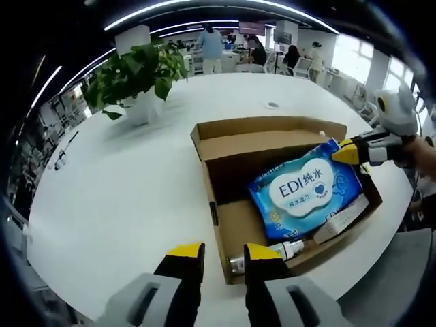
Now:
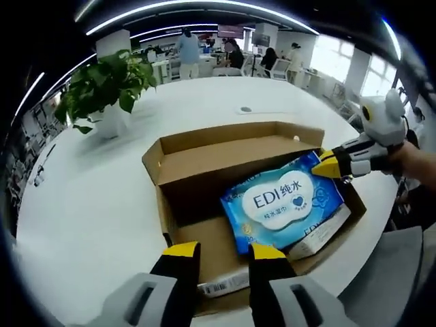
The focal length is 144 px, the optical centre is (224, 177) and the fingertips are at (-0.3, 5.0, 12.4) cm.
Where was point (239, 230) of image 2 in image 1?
[268, 217]
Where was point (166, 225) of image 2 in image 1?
[212, 195]
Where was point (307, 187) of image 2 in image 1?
[328, 175]
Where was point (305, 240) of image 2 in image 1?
[328, 223]
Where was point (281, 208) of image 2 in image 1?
[304, 196]
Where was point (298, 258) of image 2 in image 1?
[320, 242]
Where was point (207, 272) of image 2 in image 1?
[240, 248]
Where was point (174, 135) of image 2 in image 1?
[210, 122]
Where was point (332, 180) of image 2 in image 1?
[351, 167]
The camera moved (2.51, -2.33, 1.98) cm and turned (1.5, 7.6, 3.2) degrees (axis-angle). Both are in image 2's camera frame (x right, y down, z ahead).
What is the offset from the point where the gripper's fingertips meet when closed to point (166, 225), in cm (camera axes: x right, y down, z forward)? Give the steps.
Same point in image 1: (212, 195)
Lens distortion: too large to triangulate
Depth ≈ 13.7 cm
Right of the camera ≈ -6.1 cm
Down from the camera ≈ 5.0 cm
Offset = (right, down, depth) − fingertips = (-6.1, 5.0, 13.7) − (-0.3, 5.0, 12.4) = (-5.8, 0.0, 1.3) cm
Would closing now pinch that exact spot? no
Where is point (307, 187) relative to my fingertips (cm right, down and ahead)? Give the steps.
Same point in image 1: (328, 175)
Lens distortion: too large to triangulate
Depth ≈ 18.7 cm
Right of the camera ≈ 12.2 cm
Down from the camera ≈ 1.5 cm
Offset = (right, down, depth) − fingertips = (12.2, 1.5, 18.7) − (-0.3, 5.0, 12.4) = (12.5, -3.5, 6.3) cm
Would closing now pinch that exact spot? no
